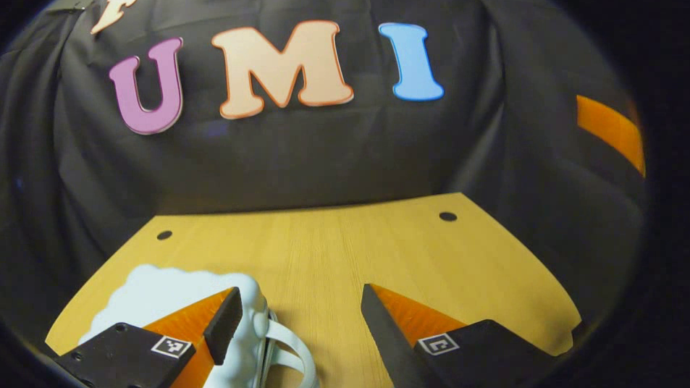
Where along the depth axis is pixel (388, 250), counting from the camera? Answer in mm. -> 512 mm
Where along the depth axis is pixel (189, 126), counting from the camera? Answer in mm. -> 500 mm
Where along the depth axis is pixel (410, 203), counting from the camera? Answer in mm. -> 714 mm
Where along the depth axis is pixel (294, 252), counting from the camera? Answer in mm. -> 508 mm
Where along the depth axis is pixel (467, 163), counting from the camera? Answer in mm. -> 719 mm
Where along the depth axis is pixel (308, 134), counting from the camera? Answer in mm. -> 585 mm
